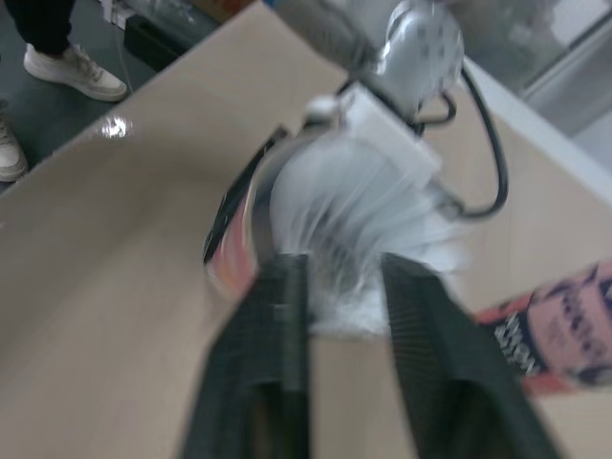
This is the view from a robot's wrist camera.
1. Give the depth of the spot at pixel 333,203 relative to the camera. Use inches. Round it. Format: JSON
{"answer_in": 5}
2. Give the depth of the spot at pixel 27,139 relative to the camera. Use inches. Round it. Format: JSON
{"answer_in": 36}
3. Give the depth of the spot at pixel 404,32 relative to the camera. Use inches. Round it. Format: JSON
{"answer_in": 8}
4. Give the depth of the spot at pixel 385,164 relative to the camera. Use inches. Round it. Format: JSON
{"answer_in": 5}
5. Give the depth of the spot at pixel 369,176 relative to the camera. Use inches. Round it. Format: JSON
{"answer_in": 5}
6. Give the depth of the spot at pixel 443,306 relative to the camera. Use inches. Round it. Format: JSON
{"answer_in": 3}
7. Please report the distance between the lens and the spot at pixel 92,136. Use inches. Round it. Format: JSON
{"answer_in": 9}
